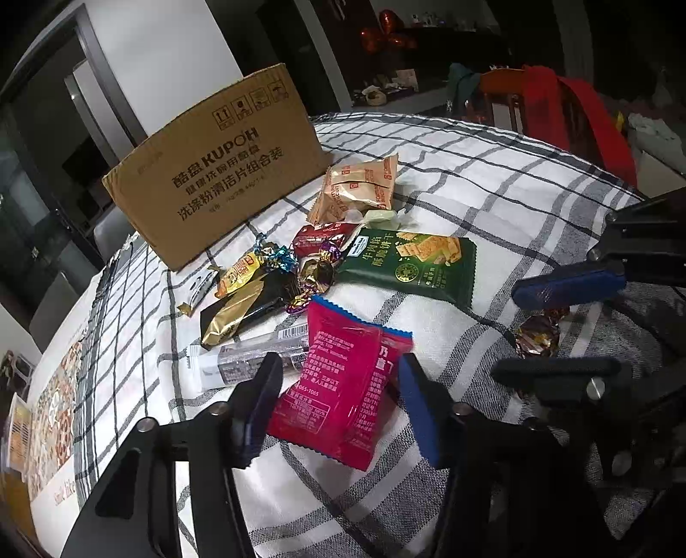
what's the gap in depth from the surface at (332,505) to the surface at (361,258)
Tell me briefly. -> Depth difference is 7.9 centimeters.
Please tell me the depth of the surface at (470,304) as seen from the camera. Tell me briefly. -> 13.6 centimeters or so.
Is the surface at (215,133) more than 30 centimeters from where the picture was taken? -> No
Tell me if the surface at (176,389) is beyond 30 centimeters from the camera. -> No
